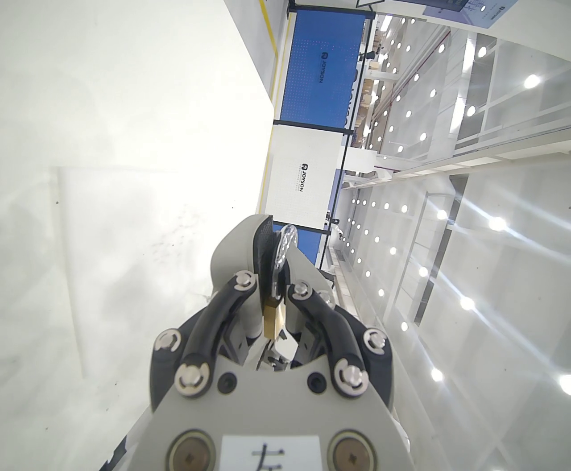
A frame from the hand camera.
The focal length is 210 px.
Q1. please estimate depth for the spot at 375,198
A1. About 676 cm.

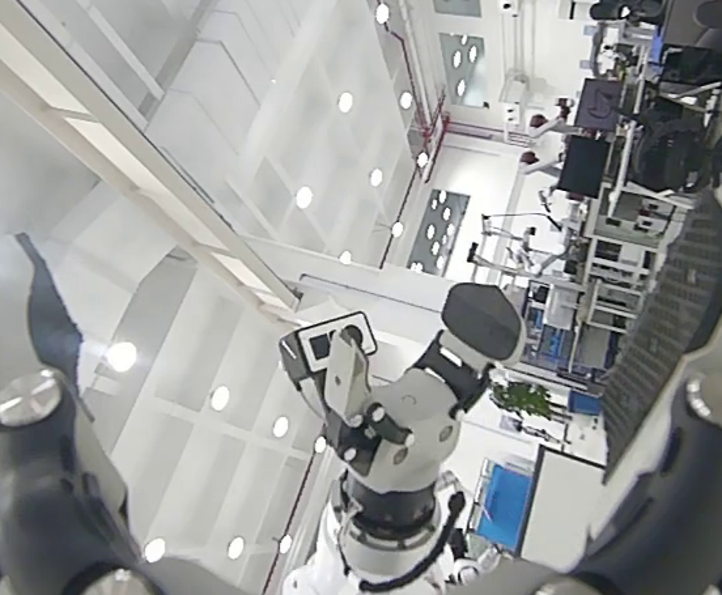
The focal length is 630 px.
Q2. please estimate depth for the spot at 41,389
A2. About 9 cm.

